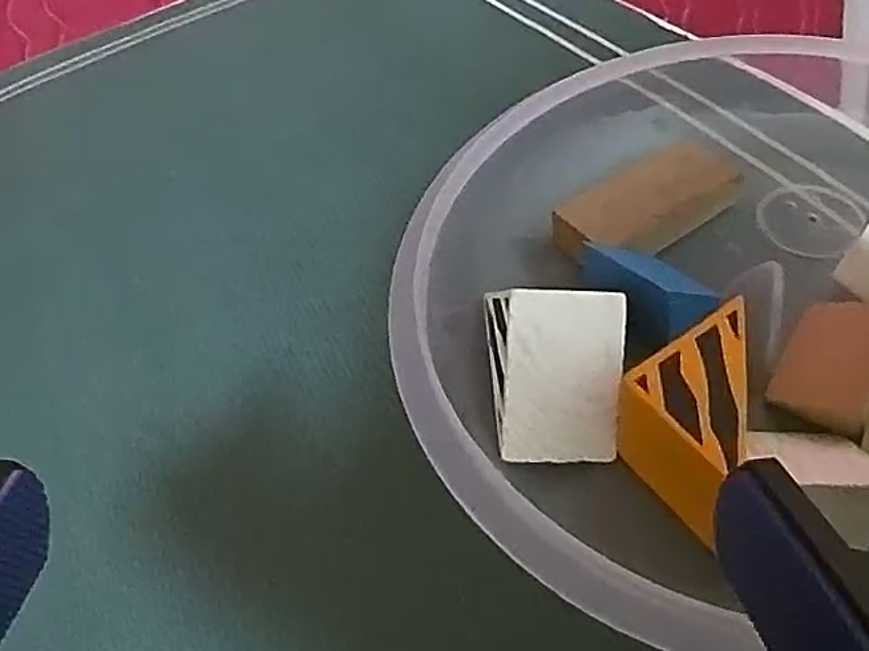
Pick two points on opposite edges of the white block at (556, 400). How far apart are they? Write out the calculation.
Physical span ≈ 4.2 cm
Endpoints: (556, 290), (556, 464)
Span in the image = 464 − 290 = 174 px
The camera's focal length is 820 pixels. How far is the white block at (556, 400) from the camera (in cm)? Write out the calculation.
Depth = focal length × physical span / span in the image = 820 × 4.2 / 174 = 19.8 cm
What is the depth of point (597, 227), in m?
0.241
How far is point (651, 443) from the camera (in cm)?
17.4
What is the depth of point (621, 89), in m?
0.269
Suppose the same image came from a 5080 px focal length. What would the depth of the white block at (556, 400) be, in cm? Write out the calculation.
Depth = focal length × physical span / span in the image = 5080 × 4.2 / 174 = 122.6 cm
